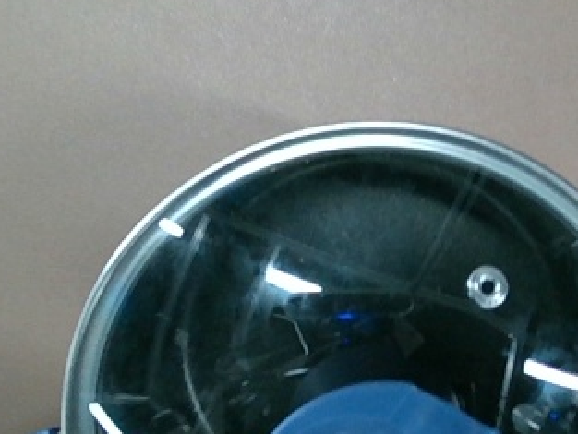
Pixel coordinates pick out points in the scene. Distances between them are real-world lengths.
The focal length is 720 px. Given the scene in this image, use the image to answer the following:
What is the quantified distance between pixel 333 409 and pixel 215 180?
0.234 feet

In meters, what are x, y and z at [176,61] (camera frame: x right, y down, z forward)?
(-0.041, -0.057, 0.278)

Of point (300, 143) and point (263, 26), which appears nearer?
point (300, 143)

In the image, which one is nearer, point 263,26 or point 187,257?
point 187,257

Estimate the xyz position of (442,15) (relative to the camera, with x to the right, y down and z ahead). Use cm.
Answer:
(5.7, -7.5, 26.9)

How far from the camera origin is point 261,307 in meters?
0.200

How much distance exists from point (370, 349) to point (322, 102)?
11.7 cm

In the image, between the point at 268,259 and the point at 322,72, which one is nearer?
the point at 268,259

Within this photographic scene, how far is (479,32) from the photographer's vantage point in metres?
0.268

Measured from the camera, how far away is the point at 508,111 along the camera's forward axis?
0.270 m

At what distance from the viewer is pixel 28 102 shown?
0.284 metres

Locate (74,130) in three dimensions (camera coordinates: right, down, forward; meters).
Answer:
(-0.080, -0.032, 0.284)

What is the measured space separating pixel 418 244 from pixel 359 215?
18mm

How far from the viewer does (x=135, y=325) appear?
19.9 centimetres

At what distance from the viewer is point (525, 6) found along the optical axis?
0.266 m

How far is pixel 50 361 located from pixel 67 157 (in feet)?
0.267

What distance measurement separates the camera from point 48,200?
0.287 meters

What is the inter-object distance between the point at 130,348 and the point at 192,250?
33mm

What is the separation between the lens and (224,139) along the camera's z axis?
280 millimetres

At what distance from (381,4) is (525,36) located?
0.182ft

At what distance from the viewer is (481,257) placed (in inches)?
7.63
